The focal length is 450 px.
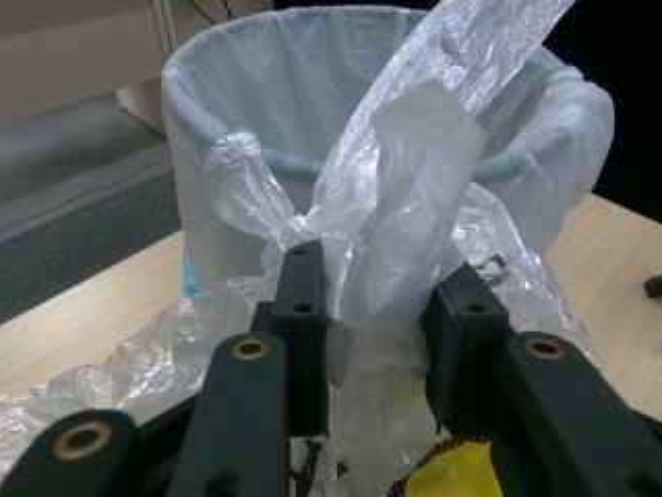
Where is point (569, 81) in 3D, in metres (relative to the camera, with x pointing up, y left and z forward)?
(0.090, -0.129, 0.240)

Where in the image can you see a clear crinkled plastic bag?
[394, 218]

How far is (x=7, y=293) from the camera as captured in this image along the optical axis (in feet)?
4.130

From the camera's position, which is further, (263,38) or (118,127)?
(118,127)

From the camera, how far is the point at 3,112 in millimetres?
1291

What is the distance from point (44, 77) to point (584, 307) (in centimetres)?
151.5

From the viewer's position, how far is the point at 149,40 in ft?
4.912

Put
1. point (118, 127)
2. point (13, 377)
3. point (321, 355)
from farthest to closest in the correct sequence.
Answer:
1. point (118, 127)
2. point (13, 377)
3. point (321, 355)

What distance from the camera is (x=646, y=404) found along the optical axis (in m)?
0.408

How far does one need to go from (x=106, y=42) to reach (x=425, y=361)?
1638 millimetres

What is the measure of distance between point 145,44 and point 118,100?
0.712 metres

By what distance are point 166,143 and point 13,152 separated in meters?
0.589

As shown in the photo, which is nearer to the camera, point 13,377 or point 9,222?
point 13,377

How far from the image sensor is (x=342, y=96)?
365mm

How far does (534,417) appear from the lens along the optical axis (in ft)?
0.197

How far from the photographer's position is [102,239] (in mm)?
1433

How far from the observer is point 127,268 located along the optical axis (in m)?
0.509

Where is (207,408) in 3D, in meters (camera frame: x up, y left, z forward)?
(-0.021, 0.016, 0.059)
